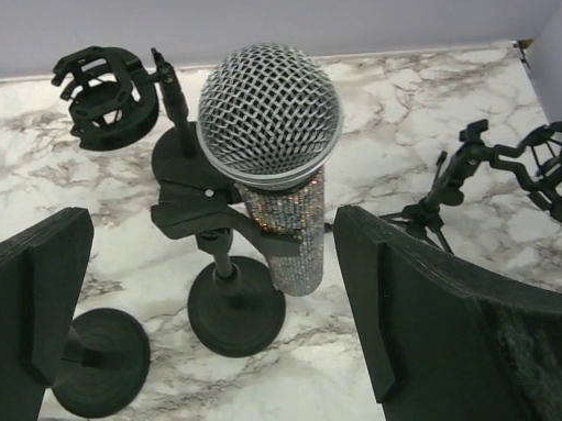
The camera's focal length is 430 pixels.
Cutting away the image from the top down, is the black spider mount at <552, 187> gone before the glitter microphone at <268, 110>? no
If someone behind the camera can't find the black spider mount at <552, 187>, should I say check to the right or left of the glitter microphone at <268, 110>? right
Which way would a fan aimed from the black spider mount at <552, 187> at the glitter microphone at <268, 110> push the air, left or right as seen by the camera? left
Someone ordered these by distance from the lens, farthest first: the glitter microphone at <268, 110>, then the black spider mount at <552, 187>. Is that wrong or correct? wrong
